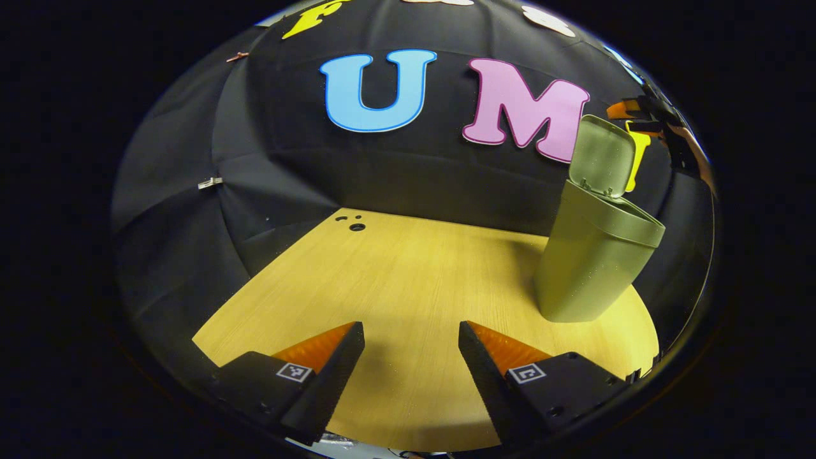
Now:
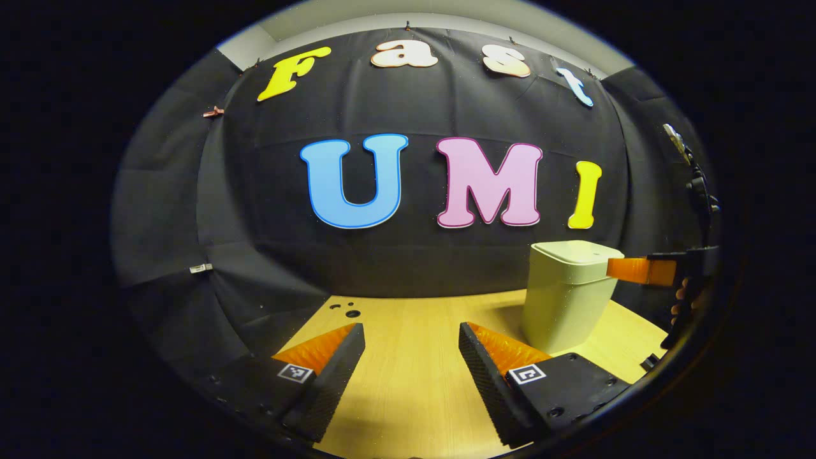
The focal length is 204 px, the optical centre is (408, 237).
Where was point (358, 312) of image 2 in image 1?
[363, 226]
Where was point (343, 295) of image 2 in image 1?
[352, 207]
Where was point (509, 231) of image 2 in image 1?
[543, 163]
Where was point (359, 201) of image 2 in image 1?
[377, 106]
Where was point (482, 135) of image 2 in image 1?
[521, 63]
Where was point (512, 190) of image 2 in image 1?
[552, 121]
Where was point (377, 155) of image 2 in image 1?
[401, 66]
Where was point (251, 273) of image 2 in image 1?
[260, 185]
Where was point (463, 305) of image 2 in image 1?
[476, 235]
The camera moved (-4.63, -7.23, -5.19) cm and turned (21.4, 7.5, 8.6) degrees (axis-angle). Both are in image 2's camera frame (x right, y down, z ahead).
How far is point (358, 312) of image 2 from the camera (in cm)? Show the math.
In image 1: (363, 226)
Lens distortion: too large to triangulate
Estimated depth ≈ 66.7 cm
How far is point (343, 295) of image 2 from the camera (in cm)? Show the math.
In image 1: (352, 207)
Lens distortion: too large to triangulate
Estimated depth ≈ 74.3 cm
